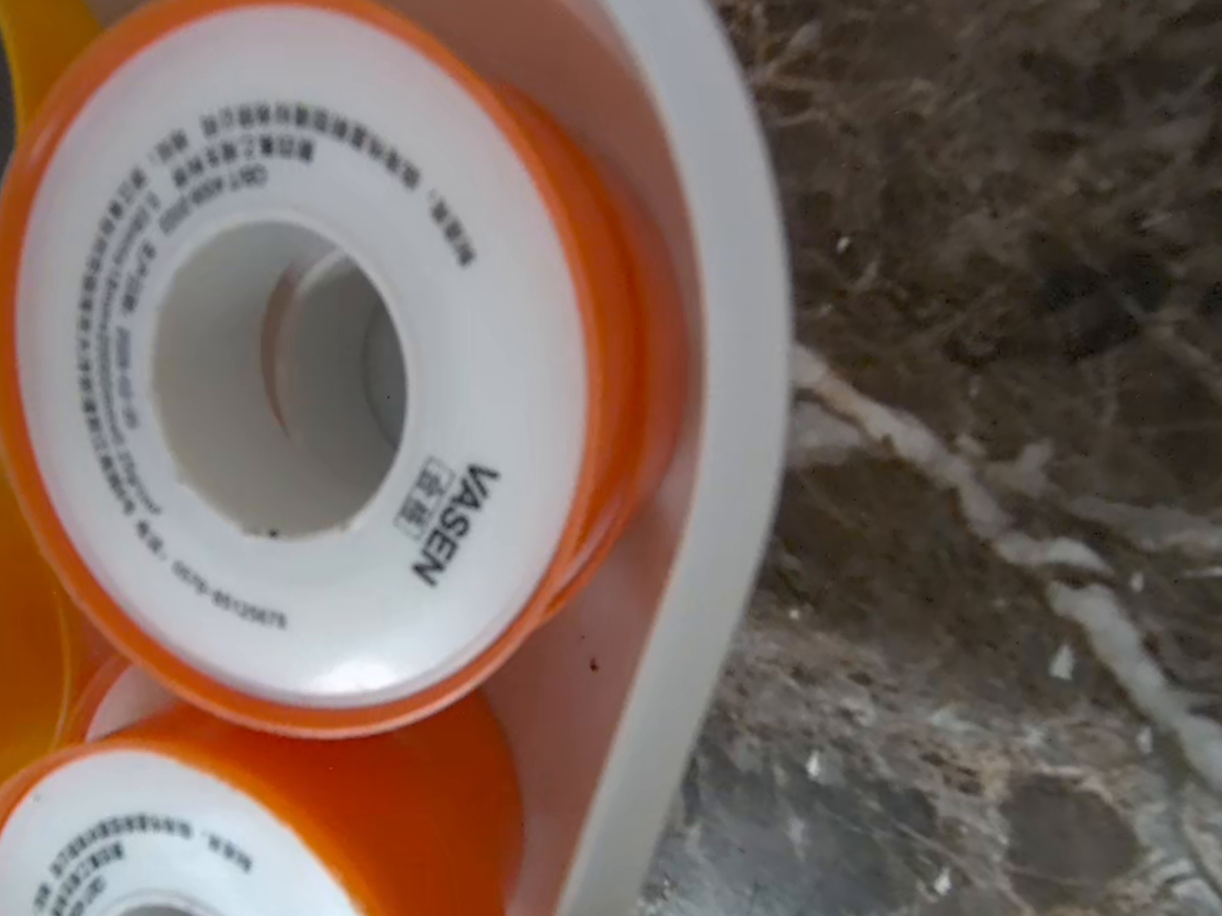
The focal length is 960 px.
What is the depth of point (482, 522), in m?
0.10
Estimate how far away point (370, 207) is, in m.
0.09
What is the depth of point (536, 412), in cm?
9.1
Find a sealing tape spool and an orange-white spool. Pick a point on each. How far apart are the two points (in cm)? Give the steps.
Sealing tape spool: pixel (290, 573), depth: about 10.2 cm
Orange-white spool: pixel (223, 889), depth: about 10.8 cm
Gap across the image: about 3.5 cm
Depth gap = 10.8 - 10.2 = 0.6 cm
Straight-line distance = sqrt(gap across the image^2 + depth gap^2) = sqrt(3.5^2 + 0.6^2) = 3.6 cm
